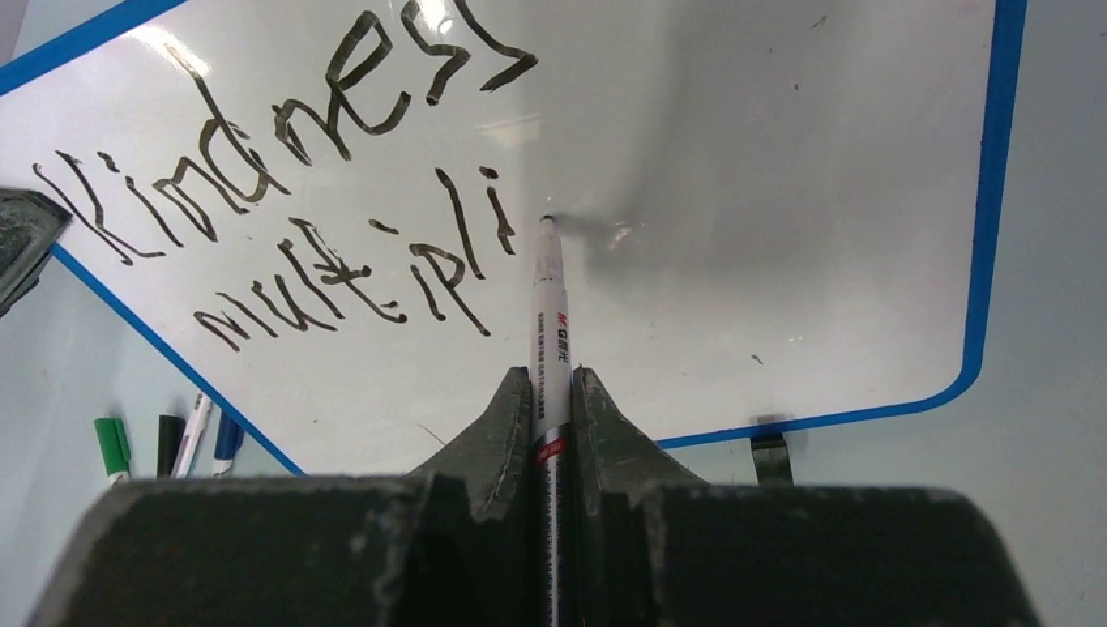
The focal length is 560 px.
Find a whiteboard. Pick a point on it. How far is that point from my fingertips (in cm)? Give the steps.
Where the fingertips would meet: pixel (556, 381), depth ≈ 14.9 cm
Whiteboard: pixel (310, 157), depth ≈ 16.7 cm
Ahead = object depth - fingertip depth = 16.7 - 14.9 = 1.8 cm
Right of the fingertips ≈ -7.4 cm
Down from the fingertips ≈ -6.5 cm
Total distance = √(ahead² + right² + down²) = √(1.8² + (-7.4)² + (-6.5)²) = 10.0 cm
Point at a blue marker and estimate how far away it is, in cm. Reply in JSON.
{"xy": [229, 440], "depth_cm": 33.6}
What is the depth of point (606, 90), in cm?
14.5
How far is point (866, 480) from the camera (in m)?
0.224
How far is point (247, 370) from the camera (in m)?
0.232
